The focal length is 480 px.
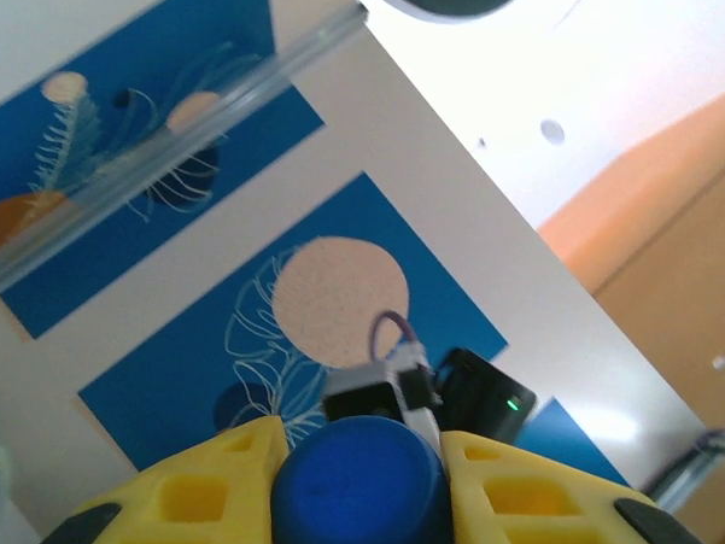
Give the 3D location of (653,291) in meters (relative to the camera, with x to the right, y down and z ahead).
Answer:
(0.668, 0.044, 1.087)

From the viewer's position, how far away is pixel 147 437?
0.763 m

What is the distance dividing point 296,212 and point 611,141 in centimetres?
204.0

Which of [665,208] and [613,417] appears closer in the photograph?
[613,417]

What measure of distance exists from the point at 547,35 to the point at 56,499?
2.506 metres

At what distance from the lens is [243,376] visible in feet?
2.614

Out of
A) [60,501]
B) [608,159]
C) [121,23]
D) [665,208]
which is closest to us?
[121,23]

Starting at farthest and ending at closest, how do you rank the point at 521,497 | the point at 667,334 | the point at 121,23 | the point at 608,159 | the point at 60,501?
the point at 608,159 > the point at 667,334 > the point at 60,501 > the point at 121,23 > the point at 521,497

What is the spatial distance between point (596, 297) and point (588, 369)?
0.274 metres

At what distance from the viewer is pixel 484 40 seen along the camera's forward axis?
7.625 ft

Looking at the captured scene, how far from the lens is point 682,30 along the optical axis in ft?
5.930

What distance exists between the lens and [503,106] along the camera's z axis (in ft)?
7.617

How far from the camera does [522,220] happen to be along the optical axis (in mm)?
896

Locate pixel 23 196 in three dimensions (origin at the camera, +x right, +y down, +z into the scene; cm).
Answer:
(-49.2, -11.0, 67.8)

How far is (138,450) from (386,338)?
447 mm

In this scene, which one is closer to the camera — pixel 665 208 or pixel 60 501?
pixel 60 501

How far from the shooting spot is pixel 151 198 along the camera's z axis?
81.6 cm

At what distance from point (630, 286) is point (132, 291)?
1.046m

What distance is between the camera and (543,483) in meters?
0.070

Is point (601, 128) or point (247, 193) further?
point (601, 128)

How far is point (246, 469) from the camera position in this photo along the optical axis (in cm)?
7.4

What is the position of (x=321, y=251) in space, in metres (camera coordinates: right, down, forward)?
(-0.073, -0.036, 0.843)

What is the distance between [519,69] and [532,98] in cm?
15.5
